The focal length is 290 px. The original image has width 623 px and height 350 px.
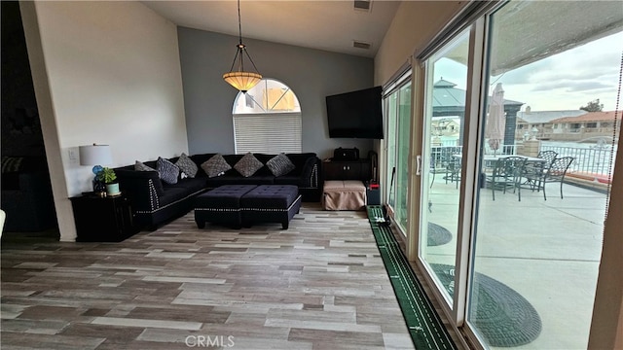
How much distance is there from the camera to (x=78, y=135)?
147 inches

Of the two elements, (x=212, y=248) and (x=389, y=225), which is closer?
(x=212, y=248)

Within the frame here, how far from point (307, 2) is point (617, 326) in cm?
370

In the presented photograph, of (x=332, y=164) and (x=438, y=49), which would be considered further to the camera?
(x=332, y=164)

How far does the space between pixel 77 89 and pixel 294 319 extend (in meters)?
4.02

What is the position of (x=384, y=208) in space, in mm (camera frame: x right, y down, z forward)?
(1163, 531, 4512)

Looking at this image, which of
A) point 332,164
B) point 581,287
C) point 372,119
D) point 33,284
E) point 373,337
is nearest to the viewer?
point 581,287

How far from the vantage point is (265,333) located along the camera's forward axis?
1938 mm

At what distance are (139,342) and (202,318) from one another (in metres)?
0.40

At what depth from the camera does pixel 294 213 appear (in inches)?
169

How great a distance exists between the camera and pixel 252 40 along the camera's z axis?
587 centimetres

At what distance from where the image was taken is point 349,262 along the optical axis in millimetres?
2906

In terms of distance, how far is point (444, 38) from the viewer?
6.38ft

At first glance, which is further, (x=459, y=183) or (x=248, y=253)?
(x=248, y=253)

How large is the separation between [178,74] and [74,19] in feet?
7.71

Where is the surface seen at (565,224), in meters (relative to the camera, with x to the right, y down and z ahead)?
(1.03, 0.20, 1.16)

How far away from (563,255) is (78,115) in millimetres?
4953

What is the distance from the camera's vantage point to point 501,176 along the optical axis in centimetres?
154

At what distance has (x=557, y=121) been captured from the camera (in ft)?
3.84

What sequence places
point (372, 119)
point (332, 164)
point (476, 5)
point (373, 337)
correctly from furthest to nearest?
point (332, 164)
point (372, 119)
point (373, 337)
point (476, 5)

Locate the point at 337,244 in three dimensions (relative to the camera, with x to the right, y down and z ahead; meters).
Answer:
(0.31, 0.83, 3.39)

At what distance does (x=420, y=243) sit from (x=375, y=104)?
243 centimetres

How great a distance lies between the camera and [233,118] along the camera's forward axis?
6242mm
